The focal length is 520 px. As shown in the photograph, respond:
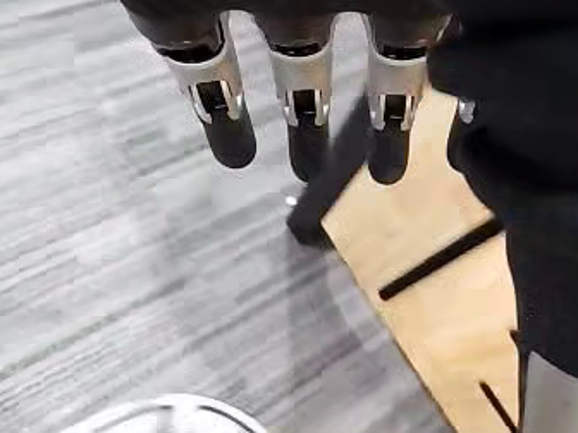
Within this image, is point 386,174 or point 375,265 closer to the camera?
point 386,174

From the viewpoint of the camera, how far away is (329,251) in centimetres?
69.9

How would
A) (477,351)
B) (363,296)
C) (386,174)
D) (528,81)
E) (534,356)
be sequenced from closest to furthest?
(528,81), (534,356), (386,174), (477,351), (363,296)

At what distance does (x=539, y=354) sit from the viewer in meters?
0.074

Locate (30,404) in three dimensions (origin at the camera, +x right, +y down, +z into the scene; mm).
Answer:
(-271, 200, 567)

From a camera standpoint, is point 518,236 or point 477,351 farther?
point 477,351

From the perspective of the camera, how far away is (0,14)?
0.757 metres

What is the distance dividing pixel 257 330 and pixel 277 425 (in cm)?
11.7

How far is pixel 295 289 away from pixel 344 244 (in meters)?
0.092

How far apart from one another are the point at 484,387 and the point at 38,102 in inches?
24.82

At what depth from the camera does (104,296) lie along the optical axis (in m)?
0.627

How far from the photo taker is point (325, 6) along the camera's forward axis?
0.321ft

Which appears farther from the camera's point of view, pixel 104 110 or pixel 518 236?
pixel 104 110

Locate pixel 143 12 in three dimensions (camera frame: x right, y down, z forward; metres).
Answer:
(-0.025, -0.036, 0.106)

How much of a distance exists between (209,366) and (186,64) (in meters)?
0.511

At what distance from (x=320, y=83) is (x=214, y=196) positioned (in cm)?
54.3

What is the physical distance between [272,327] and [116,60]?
15.95 inches

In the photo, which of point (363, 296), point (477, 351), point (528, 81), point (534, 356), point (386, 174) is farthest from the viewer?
point (363, 296)

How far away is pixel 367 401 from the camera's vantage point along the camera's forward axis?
2.019ft

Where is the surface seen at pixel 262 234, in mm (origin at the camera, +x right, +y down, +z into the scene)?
(-33, 25, 692)

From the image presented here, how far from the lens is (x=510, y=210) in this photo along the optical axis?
0.067 meters

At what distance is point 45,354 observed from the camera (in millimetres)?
591

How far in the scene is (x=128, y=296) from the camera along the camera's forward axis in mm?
631
